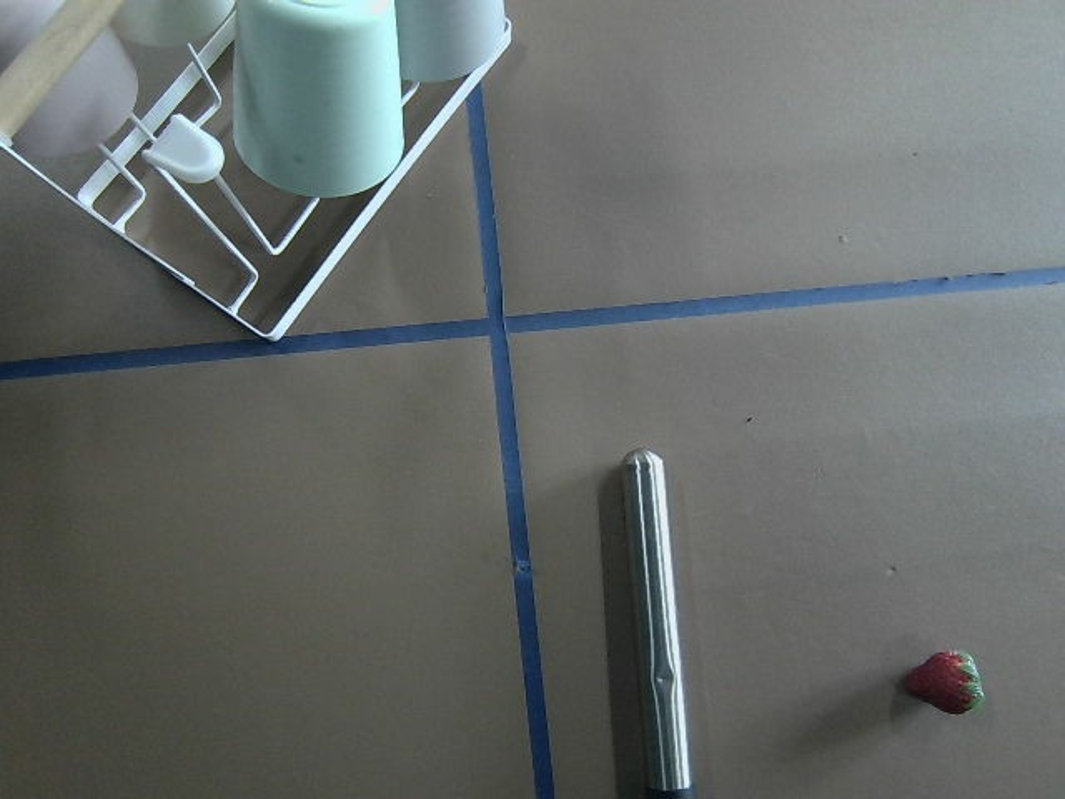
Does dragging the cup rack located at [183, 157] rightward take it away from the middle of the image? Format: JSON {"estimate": "no"}
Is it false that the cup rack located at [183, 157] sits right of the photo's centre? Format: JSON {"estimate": "yes"}
